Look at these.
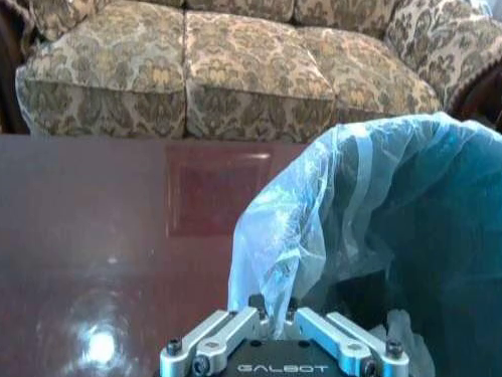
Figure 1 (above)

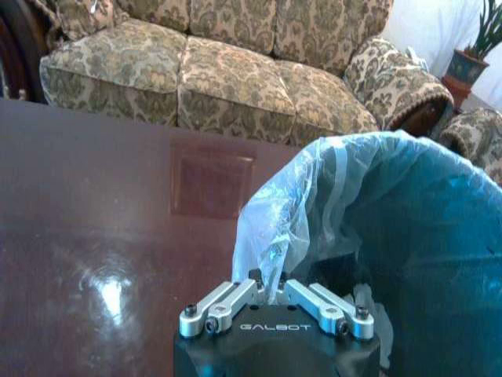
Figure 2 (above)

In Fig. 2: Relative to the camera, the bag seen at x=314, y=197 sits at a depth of 24 cm.
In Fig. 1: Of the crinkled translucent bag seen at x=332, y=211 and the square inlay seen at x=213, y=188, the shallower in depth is the crinkled translucent bag.
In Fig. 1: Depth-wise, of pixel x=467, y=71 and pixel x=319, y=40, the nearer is pixel x=467, y=71.
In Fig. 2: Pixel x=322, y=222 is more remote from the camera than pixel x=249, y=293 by 9 cm.
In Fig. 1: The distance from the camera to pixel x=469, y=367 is 30 cm.
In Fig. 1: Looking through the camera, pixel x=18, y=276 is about 50 cm away.
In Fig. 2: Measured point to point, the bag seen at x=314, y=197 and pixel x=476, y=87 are 305 cm apart.
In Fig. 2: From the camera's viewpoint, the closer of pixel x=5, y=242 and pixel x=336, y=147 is pixel x=336, y=147.
